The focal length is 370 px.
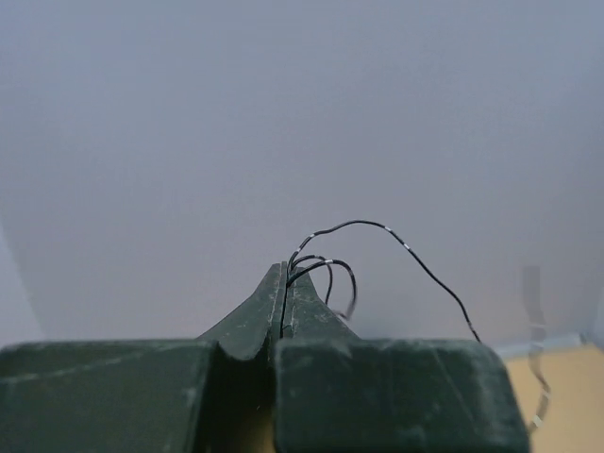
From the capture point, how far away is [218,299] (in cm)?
67.6

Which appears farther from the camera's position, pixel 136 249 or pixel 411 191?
pixel 411 191

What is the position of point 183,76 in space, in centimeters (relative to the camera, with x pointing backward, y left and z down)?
(-51.7, 17.1, -21.8)

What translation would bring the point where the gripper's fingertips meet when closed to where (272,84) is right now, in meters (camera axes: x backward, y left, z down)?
(-0.394, 0.042, -0.234)

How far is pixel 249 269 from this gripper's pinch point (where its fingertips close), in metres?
0.527

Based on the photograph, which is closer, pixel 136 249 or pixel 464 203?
pixel 136 249

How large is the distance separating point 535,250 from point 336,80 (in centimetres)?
56.0

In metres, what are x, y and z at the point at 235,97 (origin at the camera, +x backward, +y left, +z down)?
(-0.543, 0.102, -0.198)

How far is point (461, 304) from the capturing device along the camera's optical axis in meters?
0.788

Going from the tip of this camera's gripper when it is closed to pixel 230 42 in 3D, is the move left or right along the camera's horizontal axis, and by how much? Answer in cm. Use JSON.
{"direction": "left", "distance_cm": 9.7}

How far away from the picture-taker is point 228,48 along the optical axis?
1.681ft

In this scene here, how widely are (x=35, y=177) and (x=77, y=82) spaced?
0.155m

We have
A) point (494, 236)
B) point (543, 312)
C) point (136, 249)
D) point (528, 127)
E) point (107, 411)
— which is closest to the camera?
point (107, 411)

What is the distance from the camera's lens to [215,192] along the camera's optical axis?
59.9 cm

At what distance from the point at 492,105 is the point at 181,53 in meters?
0.506

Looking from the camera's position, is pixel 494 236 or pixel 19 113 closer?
pixel 19 113

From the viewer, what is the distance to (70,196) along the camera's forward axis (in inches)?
21.81

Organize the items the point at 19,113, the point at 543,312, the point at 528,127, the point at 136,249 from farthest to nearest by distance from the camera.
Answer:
the point at 543,312 → the point at 528,127 → the point at 136,249 → the point at 19,113

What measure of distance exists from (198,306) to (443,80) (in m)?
0.571

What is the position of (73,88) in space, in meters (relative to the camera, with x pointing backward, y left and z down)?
(-0.494, 0.313, -0.194)

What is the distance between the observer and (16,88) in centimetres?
48.3

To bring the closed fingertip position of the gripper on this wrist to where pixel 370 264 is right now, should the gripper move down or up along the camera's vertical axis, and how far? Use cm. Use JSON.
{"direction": "down", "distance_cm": 4.7}

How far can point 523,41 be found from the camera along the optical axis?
590 mm

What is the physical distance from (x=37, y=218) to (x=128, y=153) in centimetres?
17.6

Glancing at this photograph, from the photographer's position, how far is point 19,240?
56.7cm

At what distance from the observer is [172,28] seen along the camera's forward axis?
19.22 inches

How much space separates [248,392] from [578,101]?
0.826 meters
